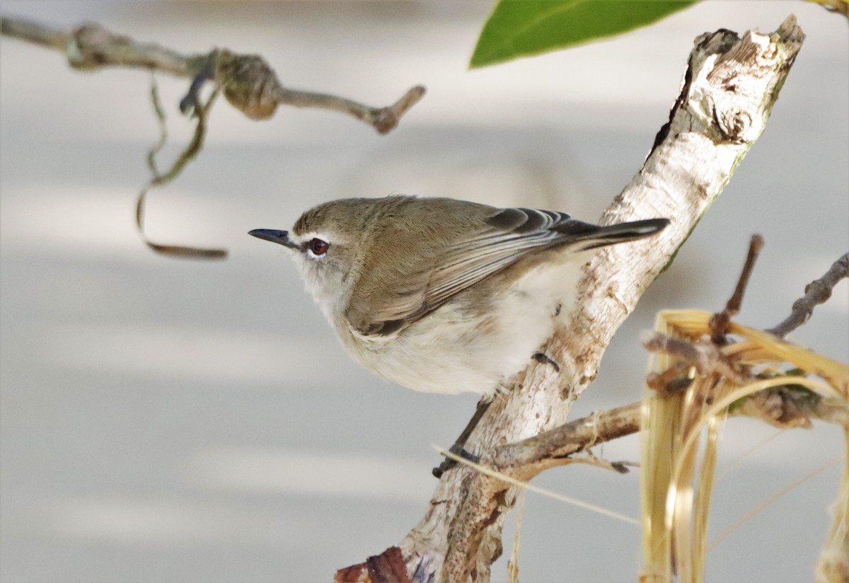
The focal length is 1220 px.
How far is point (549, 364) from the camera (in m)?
0.318
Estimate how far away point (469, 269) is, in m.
0.337
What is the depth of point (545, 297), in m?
0.327
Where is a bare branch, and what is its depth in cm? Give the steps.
Location: (629, 422)
Edge pixels: (492, 458), (840, 402)
Apparent size = √((840 - 492)² + (458 - 402)²) = 352 px
True size ≈ 7.1 cm
Depth = focal length · true size / apparent size = 1220 · 7.1 / 352 = 24.6 cm
